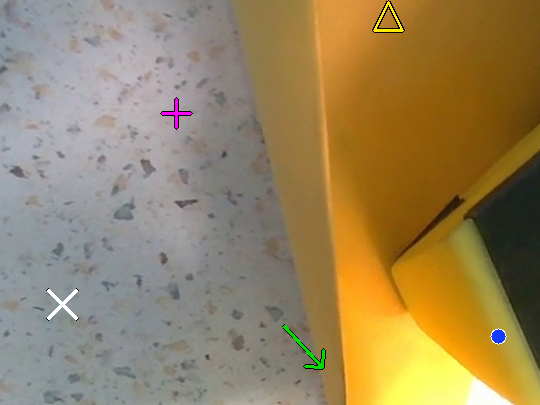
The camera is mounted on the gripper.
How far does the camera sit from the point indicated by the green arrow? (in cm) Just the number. 11.4
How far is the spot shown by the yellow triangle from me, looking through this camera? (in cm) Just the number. 11.1
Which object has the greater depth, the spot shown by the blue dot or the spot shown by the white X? spot shown by the white X
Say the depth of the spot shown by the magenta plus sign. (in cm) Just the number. 11.2
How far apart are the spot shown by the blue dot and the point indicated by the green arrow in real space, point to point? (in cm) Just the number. 4.7
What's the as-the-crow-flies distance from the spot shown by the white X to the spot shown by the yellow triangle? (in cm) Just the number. 8.8
